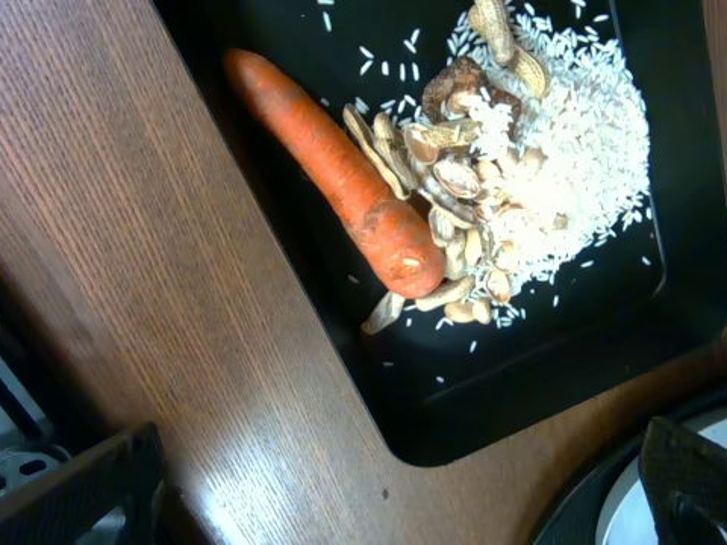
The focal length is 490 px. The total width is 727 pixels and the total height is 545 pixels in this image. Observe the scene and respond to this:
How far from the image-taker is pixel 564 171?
8.62 inches

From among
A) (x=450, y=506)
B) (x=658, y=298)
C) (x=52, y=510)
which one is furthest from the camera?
(x=450, y=506)

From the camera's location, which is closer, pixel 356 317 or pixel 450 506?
pixel 356 317

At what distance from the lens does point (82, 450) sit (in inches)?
9.16

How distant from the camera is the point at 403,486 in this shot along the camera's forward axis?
293mm

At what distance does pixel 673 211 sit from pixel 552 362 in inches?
3.96

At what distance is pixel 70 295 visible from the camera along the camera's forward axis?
23.2 centimetres

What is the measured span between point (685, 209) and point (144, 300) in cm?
26.5

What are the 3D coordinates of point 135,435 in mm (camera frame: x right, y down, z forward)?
(-40, 29, 90)

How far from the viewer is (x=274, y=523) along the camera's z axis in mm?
291

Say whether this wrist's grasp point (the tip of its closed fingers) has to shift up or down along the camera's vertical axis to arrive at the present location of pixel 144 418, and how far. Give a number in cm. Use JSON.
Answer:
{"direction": "down", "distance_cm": 4.0}

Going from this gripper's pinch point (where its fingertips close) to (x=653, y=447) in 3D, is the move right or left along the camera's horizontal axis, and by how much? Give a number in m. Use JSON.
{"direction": "right", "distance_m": 0.047}

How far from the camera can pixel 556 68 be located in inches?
8.49

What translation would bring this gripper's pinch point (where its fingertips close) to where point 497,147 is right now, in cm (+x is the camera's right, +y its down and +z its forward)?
(4.9, -8.7, 10.9)

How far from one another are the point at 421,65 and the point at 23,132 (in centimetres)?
16.5

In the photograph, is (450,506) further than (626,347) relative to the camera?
Yes

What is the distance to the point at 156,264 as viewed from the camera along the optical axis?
0.762 ft

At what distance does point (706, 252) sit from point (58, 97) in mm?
298

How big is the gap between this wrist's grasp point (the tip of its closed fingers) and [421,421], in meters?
0.177

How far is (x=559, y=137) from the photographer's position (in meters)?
0.216

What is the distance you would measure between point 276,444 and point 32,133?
184mm

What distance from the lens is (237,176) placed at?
22.3 cm

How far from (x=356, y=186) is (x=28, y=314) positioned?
160 millimetres

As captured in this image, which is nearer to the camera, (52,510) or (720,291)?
(52,510)

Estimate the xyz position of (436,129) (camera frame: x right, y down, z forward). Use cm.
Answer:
(3.0, -5.9, 20.0)

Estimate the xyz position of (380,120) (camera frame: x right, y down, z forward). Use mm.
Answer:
(8, -65, 212)

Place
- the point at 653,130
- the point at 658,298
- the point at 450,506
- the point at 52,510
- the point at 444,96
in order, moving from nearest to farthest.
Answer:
the point at 52,510 → the point at 444,96 → the point at 653,130 → the point at 658,298 → the point at 450,506
